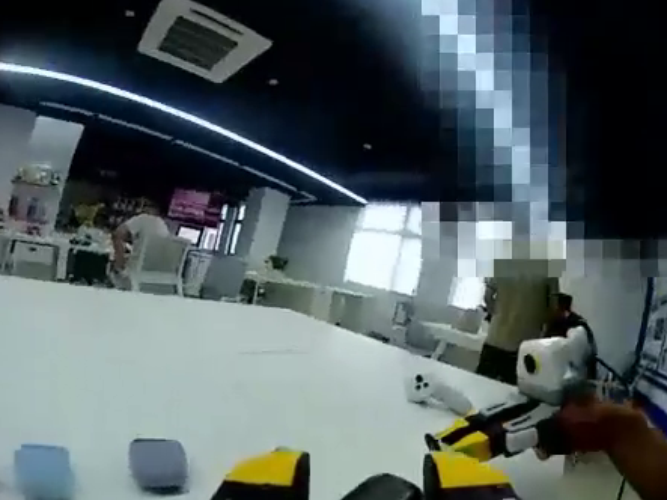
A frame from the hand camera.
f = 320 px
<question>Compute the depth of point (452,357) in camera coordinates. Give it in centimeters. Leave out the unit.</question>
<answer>257.0</answer>
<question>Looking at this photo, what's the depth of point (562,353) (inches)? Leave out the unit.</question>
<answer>9.6</answer>
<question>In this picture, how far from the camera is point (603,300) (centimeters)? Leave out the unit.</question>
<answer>295.2</answer>
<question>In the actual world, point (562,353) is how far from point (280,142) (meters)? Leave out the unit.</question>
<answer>4.360</answer>
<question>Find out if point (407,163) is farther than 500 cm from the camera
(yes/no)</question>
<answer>no</answer>
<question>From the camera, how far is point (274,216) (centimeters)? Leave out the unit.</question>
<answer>658.9</answer>
